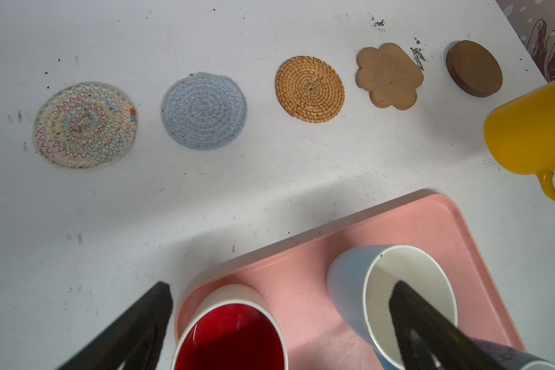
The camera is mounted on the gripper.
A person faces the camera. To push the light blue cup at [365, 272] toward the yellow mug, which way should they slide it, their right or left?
left
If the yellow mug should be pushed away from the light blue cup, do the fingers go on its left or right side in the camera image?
left
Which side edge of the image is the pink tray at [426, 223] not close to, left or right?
left
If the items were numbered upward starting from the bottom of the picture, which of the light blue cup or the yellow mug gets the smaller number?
the light blue cup
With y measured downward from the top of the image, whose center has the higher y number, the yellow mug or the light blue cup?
the light blue cup
